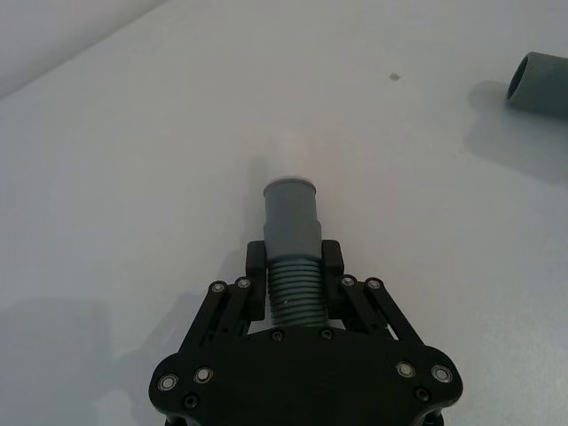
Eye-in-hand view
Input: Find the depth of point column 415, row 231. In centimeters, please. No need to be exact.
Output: Roughly 18 cm from the viewpoint.
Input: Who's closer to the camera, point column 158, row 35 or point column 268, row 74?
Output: That would be point column 268, row 74.
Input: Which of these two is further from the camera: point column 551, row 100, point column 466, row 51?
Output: Looks like point column 466, row 51.
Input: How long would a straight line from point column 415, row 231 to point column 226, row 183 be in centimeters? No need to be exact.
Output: ~11 cm
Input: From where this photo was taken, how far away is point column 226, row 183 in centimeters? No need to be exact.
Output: That's 20 cm.
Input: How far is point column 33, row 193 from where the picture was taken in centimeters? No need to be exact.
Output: Close to 21 cm.
